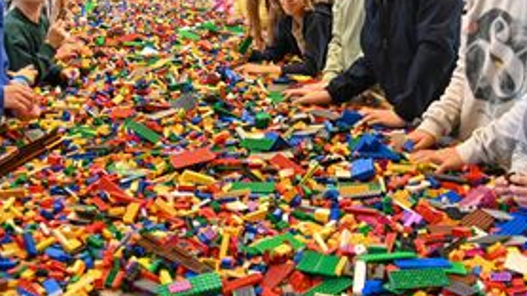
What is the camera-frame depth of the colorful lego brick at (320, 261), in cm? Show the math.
Edge pixels: (296, 260), (340, 268)
Real size across the line of sight ≈ 7.9 cm
Size in pixels = √((340 - 296)² + (268 - 260)²) = 45 px
Focal length ≈ 750 px
Distance = focal length × real size / size in pixels = 750 × 7.9 / 45 = 131.7 cm
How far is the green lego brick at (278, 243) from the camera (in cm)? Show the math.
Edge pixels: (246, 247), (302, 242)
Real size across the line of sight ≈ 10.7 cm
Size in pixels = √((302 - 246)² + (247 - 242)²) = 56 px
Distance = focal length × real size / size in pixels = 750 × 10.7 / 56 = 143.3 cm
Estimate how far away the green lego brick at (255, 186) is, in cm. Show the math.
Edge pixels: (230, 187), (275, 187)
Real size across the line of sight ≈ 10.3 cm
Size in pixels = 275 - 230 = 45 px
Distance = focal length × real size / size in pixels = 750 × 10.3 / 45 = 171.7 cm
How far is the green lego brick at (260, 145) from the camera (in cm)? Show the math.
Edge pixels: (242, 144), (275, 141)
Real size across the line of sight ≈ 9.0 cm
Size in pixels = √((275 - 242)² + (144 - 141)²) = 33 px
Distance = focal length × real size / size in pixels = 750 × 9.0 / 33 = 204.5 cm
